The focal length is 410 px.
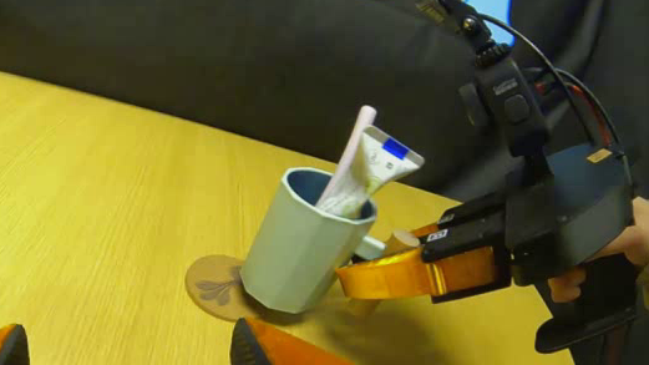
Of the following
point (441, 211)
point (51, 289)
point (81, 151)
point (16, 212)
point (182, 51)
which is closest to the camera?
point (51, 289)

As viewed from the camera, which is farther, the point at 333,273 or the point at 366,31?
the point at 366,31

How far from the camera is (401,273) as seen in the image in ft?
0.882

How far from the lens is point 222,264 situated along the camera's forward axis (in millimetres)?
348

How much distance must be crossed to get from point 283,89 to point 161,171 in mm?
271

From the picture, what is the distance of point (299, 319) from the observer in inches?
13.33

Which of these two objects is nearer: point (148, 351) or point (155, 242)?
point (148, 351)

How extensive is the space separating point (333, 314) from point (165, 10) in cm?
49.9

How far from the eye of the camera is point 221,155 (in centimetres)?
55.7

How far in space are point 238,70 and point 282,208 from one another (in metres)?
0.382

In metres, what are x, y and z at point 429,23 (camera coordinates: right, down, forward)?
(0.208, -0.289, 0.628)

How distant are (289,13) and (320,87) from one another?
14.5 centimetres

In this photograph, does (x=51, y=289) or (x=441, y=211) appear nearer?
(x=51, y=289)

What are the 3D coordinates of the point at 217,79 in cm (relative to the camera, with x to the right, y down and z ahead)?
(-15.8, -18.2, 58.4)

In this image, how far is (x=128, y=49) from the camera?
512 mm

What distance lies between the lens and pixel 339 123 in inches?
27.10

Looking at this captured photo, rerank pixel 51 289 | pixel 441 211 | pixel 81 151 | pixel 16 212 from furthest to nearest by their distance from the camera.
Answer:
1. pixel 441 211
2. pixel 81 151
3. pixel 16 212
4. pixel 51 289

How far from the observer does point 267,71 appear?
60.0 cm

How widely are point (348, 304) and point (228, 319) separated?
13.5cm

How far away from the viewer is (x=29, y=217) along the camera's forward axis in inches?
10.65

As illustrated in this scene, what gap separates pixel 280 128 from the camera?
66.6cm

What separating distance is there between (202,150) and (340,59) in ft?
0.915

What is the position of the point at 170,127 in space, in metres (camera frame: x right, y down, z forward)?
(-0.229, -0.095, 0.560)
